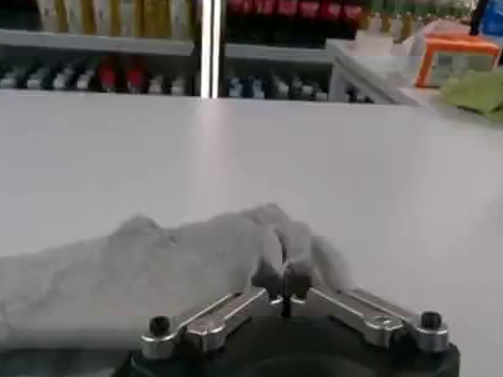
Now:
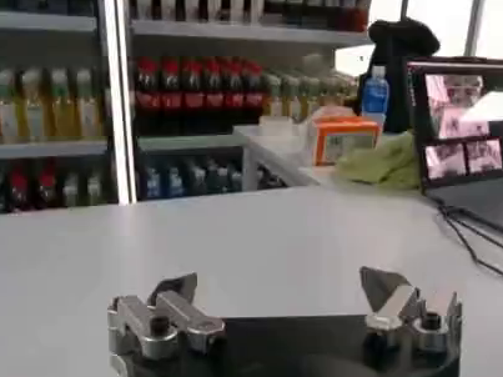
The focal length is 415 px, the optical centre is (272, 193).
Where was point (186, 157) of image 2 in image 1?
[272, 70]
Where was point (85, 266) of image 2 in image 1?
[166, 151]
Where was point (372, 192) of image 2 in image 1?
[481, 123]
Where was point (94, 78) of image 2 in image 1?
out of view
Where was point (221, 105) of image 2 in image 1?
[316, 15]
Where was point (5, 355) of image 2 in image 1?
[84, 220]
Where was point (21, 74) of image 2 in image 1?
out of view
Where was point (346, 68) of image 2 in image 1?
out of view
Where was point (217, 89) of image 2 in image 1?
out of view
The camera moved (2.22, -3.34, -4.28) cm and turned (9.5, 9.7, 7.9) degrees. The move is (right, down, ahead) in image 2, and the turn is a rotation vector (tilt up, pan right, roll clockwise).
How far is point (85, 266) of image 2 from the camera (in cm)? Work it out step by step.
In image 1: (166, 151)
Lens distortion: small
Without the rotation = (166, 151) rotated by (-9.5, -9.7, -7.9) degrees = (87, 240)
Shift in y = 240 - 266 = -26 px
Pixels from centre = 240 - 193 = 47 px
Depth = (focal length * move down - pixels from centre * move ahead) / shift = (415 * (-3.34) - 47 * (-4.28)) / (-26) = (-1386.1 - (-201.16)) / (-26) = -1184.94 / (-26) = 45.6 cm
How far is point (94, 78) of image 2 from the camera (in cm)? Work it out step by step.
In image 1: out of view, so can't triangulate
Depth by eye ~ 126.8 cm
